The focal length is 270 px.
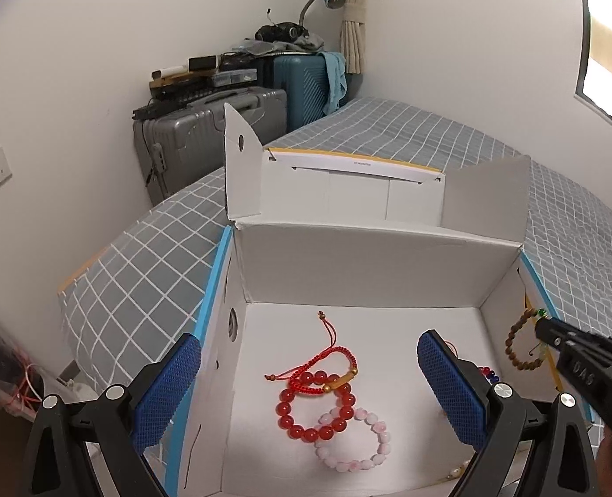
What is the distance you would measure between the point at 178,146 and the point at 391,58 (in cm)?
97.8

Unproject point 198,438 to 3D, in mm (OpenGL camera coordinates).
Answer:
(-70, -120, -131)

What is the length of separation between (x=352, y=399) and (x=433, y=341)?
158 millimetres

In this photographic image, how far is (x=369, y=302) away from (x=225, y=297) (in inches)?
6.81

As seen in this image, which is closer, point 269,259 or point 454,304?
point 269,259

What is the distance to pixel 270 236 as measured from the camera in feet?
0.802

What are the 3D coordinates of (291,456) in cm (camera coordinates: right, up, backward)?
(-1.4, -18.5, -18.9)

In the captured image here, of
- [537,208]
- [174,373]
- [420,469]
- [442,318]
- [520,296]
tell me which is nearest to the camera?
[174,373]

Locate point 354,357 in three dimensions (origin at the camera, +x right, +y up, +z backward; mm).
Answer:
(50, -112, -258)

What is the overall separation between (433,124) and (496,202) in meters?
0.761

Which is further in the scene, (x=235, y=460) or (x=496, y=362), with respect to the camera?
(x=496, y=362)

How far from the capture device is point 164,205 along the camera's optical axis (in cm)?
45.6

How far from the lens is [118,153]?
0.617 meters

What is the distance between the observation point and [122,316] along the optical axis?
27.5 cm

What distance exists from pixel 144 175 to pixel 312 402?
796mm

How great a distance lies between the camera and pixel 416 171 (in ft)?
1.481

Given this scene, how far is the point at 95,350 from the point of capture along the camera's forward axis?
0.246 meters

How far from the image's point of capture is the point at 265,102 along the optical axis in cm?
70.8

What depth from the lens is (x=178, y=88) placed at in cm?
57.7

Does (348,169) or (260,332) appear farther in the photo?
(348,169)

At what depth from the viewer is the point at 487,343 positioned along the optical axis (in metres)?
0.277

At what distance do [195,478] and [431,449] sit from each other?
215mm

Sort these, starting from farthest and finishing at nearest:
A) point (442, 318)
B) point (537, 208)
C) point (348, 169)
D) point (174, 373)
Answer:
point (537, 208) → point (348, 169) → point (442, 318) → point (174, 373)
